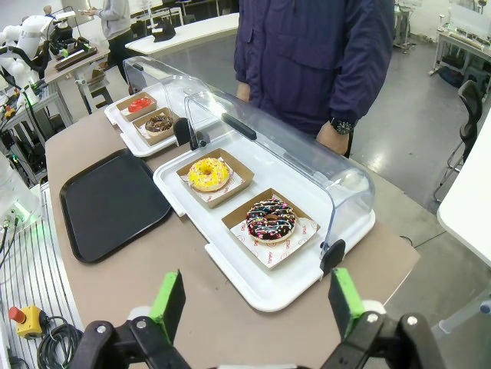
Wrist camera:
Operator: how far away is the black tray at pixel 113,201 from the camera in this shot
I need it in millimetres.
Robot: It's about 643 millimetres away.
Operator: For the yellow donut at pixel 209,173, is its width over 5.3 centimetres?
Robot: Yes.
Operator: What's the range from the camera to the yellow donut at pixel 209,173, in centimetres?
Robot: It's about 63.6 centimetres away.
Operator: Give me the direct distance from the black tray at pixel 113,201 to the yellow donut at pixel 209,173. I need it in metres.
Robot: Looks like 0.258 metres.
